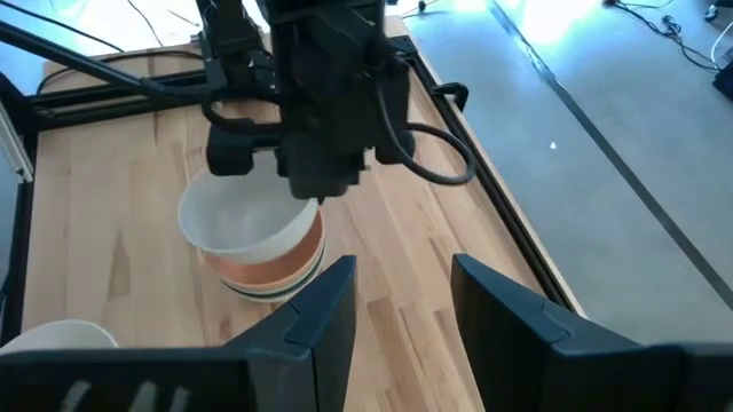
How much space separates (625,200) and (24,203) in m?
2.144

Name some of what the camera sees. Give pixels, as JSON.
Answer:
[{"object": "white bowl", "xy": [247, 223]}]

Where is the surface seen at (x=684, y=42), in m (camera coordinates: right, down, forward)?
(2.118, -1.117, 2.520)

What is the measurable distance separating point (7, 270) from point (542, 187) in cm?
183.6

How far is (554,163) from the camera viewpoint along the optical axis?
1866 mm

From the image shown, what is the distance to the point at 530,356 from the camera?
63mm

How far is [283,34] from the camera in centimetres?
25.6

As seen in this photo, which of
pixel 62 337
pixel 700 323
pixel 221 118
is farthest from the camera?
pixel 700 323

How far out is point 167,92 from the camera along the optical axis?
0.682 m

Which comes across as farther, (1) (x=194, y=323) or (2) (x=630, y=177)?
(2) (x=630, y=177)

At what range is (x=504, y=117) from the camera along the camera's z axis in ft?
6.568

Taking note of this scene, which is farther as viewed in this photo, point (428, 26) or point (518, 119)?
point (428, 26)

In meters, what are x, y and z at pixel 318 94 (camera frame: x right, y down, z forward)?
(-0.035, -0.071, 0.237)

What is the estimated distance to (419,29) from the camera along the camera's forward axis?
2.343 m

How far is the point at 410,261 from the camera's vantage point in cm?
60.0

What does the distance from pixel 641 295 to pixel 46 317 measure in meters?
1.888

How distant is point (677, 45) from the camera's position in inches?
98.71

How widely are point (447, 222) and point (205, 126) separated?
1.581 feet
